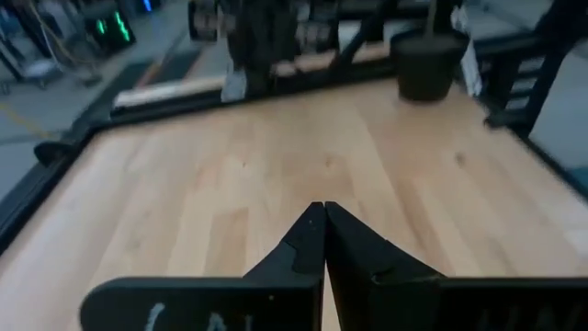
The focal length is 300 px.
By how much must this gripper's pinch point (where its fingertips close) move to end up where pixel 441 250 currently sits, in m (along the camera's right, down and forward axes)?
(0.138, 0.065, 0.192)

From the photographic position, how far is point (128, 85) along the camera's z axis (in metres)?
3.10

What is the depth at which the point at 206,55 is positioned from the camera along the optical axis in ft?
10.94

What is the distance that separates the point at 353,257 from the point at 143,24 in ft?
19.72

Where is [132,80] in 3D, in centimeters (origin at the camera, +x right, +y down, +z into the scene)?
(-176.0, -94.4, 317.2)

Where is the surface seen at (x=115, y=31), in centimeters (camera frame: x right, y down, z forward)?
(-238.4, -179.6, 387.1)

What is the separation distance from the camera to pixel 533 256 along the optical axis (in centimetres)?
28.1

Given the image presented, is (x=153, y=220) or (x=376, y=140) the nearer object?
(x=153, y=220)

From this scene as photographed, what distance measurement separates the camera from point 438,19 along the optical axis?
1.600 ft

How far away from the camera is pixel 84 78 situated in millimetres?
3441

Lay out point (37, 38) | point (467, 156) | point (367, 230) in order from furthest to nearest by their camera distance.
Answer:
1. point (37, 38)
2. point (467, 156)
3. point (367, 230)

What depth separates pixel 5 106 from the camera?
3239mm

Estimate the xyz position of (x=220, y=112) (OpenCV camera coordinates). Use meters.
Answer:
(-0.155, -0.113, 0.604)

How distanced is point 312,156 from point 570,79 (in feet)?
6.51

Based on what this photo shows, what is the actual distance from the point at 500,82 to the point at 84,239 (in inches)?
30.81

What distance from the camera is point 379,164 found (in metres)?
0.41

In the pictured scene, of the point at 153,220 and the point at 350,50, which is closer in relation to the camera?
the point at 153,220

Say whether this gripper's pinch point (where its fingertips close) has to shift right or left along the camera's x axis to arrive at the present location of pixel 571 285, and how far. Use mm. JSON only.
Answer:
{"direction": "right", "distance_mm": 22}

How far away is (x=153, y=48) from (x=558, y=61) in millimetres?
4337

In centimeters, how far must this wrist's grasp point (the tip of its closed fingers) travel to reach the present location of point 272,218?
27.1

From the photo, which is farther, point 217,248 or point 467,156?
point 467,156

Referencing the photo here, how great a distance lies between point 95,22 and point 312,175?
4548mm

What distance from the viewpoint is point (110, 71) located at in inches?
138.43

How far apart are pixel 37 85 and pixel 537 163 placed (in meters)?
4.78

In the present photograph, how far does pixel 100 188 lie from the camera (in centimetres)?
48.4

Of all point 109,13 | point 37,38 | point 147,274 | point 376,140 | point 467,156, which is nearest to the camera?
point 147,274

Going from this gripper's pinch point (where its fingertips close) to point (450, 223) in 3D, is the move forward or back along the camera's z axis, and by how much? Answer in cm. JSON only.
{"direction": "forward", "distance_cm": 21.3}
